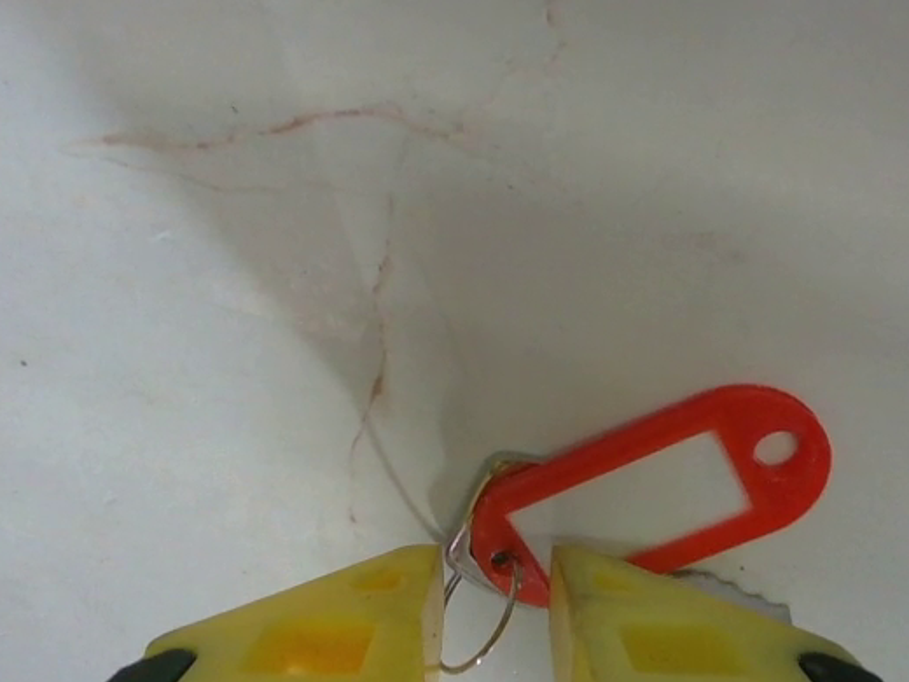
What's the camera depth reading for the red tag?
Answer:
8.6 centimetres
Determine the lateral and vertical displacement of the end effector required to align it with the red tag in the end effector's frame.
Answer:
3.0 centimetres to the right, 2.4 centimetres up
